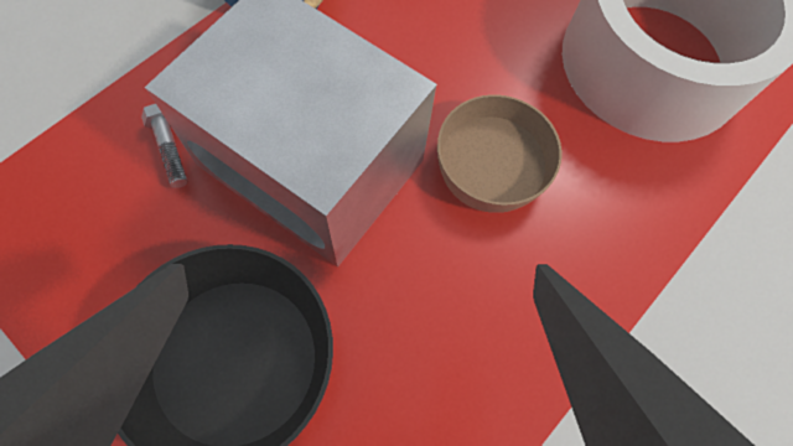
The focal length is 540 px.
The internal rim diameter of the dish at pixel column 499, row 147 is 5.6 centimetres.
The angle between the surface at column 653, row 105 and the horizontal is 90°.
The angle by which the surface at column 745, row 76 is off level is 0°.
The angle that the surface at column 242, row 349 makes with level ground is 0°.
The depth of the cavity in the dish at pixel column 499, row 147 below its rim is 1.4 centimetres.
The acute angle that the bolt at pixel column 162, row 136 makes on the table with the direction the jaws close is 67°.
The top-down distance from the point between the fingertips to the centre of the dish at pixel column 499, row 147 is 10.1 centimetres.
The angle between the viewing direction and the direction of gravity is 21°.
